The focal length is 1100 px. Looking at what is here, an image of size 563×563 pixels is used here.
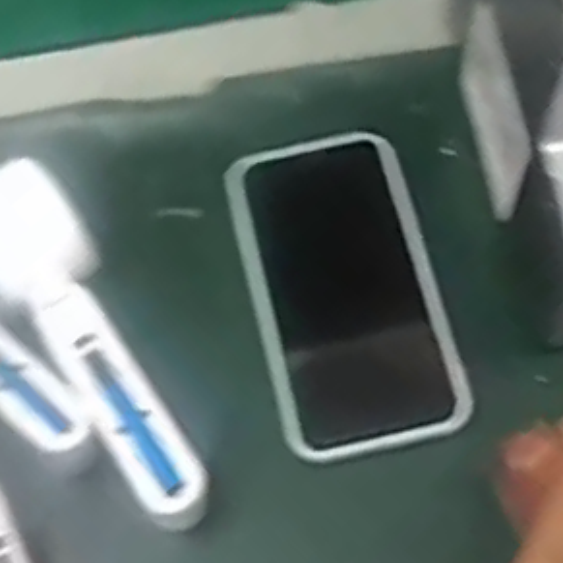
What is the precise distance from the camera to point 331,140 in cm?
49.7

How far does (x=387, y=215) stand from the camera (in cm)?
48.3

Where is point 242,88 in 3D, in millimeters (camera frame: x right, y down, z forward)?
(-18, -92, 519)

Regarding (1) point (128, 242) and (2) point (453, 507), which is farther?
(1) point (128, 242)

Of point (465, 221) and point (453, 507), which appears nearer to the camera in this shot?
point (453, 507)

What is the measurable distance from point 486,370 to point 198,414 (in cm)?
12.0

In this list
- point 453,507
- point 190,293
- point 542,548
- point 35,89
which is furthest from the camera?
point 35,89

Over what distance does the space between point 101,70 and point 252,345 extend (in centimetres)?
16.4

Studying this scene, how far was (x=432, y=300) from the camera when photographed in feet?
1.538

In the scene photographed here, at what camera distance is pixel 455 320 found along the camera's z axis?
0.466 metres

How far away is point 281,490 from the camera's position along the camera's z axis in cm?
43.4

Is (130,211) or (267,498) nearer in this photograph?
(267,498)

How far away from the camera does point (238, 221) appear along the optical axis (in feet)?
1.606

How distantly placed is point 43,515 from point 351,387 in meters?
0.133

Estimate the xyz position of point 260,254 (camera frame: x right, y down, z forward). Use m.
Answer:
(-0.009, -0.012, 0.480)

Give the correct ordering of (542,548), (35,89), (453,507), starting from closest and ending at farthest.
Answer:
1. (542,548)
2. (453,507)
3. (35,89)

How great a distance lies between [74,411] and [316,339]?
10.4 cm

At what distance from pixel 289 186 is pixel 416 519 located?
0.156m

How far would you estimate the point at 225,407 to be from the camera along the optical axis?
448mm

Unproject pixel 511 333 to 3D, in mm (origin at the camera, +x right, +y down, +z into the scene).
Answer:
(97, 22, 466)

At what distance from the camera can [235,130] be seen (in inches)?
20.23

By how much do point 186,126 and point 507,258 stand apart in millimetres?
159

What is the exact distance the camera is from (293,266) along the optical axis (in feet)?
1.557
